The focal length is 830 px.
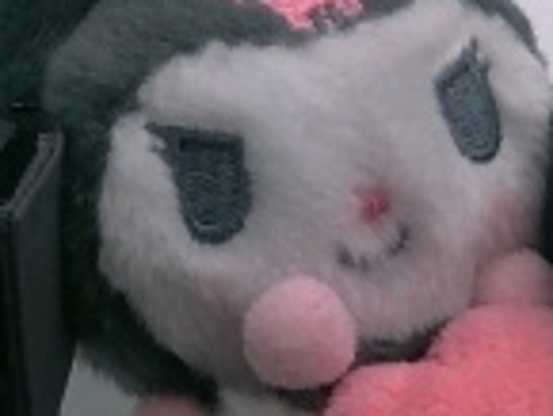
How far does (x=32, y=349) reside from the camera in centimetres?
8.1

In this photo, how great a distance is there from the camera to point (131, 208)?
0.283 ft

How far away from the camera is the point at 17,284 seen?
0.251ft

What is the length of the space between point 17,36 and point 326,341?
0.177ft

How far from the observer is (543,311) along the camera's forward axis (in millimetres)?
90

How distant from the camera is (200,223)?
0.085 meters

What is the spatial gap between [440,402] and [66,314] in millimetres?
41

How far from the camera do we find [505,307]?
8.9 cm

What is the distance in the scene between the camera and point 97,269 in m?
0.090

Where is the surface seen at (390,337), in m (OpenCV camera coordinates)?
(0.012, 0.013, 0.087)

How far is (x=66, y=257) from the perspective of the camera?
90 millimetres

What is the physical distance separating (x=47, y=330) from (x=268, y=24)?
4.0 cm

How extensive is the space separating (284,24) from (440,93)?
0.019 metres

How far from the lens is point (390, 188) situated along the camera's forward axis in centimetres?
8.8

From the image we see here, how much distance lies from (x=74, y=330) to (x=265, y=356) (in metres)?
0.025

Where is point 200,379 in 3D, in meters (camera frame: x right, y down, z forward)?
(-0.008, 0.018, 0.091)

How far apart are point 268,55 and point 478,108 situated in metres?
0.025

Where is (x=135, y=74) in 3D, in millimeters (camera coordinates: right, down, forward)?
(-16, -15, 89)
